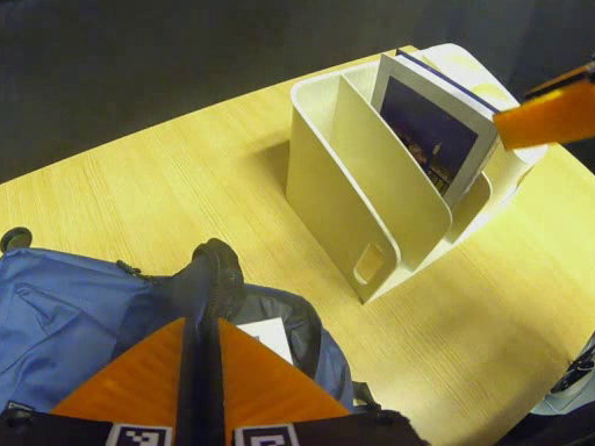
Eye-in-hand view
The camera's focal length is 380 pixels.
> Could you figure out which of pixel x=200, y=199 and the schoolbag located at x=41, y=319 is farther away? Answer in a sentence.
Pixel x=200, y=199 is further away.
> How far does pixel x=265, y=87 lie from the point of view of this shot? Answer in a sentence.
The camera is 26.9 inches from pixel x=265, y=87.
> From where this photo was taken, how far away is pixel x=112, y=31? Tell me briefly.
14.6 inches from the camera.
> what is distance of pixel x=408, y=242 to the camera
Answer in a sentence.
The depth is 19.0 inches.
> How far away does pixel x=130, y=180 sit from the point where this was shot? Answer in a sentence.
It's roughly 21.0 inches from the lens.
